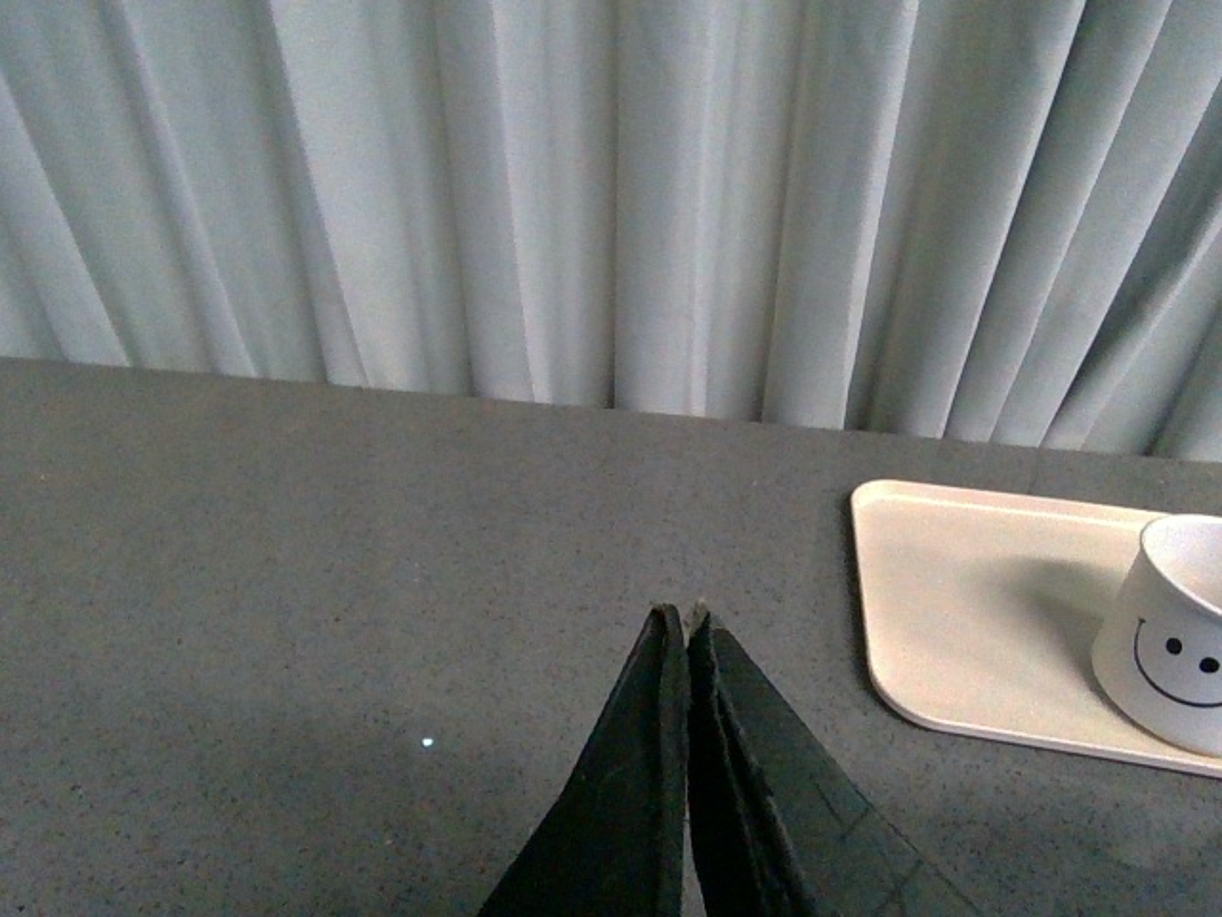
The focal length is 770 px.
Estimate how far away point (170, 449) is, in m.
0.615
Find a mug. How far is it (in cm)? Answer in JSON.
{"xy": [1156, 654], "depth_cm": 36.5}
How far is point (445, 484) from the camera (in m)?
0.578
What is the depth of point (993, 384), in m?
0.610
